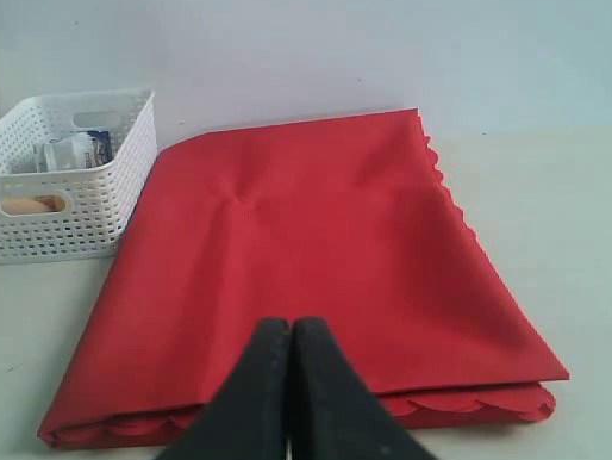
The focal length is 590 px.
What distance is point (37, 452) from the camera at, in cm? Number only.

34.6

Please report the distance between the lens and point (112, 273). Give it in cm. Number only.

47.3

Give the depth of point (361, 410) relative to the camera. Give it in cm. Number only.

8.4

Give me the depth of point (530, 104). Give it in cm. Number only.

68.8

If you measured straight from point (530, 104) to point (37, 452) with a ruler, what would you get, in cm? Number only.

60.5

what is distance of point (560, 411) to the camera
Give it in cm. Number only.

35.7

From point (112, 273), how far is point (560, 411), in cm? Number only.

33.3

